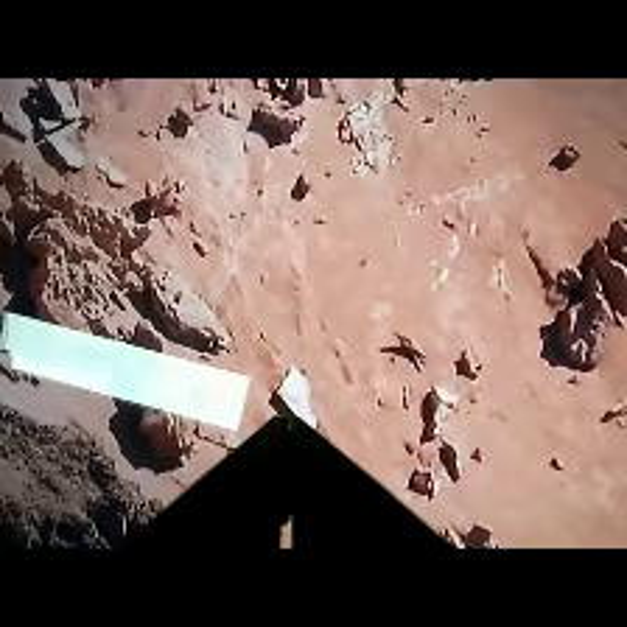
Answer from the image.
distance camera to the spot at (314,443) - 5.7 in
